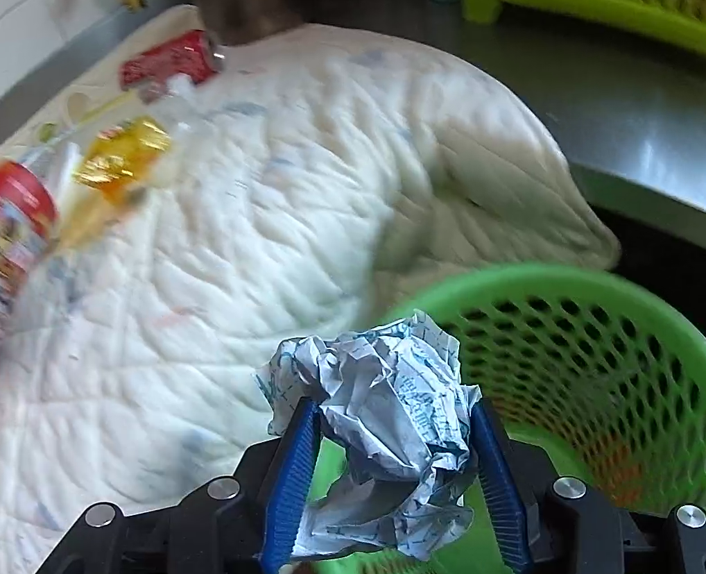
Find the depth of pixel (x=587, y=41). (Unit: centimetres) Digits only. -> 34.8
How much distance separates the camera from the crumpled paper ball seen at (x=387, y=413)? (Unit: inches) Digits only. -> 3.8
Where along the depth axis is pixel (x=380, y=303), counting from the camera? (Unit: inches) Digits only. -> 14.2
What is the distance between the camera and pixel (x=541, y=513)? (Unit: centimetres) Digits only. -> 6.7
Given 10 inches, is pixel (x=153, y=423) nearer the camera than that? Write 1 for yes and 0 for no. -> 1
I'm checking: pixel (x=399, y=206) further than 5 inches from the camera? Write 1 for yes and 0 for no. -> 1
